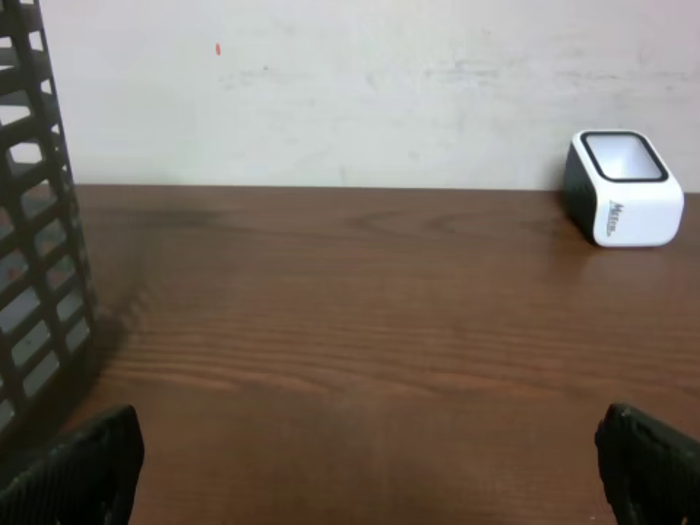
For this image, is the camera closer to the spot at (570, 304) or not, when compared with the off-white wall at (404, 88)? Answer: yes
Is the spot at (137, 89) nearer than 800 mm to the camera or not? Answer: yes
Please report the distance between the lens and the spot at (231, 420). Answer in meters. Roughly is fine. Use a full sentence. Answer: The spot at (231, 420) appears at a camera distance of 0.30 m.
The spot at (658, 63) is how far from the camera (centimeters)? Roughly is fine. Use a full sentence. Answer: The camera is separated from the spot at (658, 63) by 51 cm.
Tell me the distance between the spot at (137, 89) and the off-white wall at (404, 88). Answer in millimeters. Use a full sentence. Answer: The real-world distance between the spot at (137, 89) and the off-white wall at (404, 88) is approximately 320 mm.
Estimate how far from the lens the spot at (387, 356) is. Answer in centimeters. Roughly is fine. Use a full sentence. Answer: Measured from the camera, the spot at (387, 356) is 35 cm away.
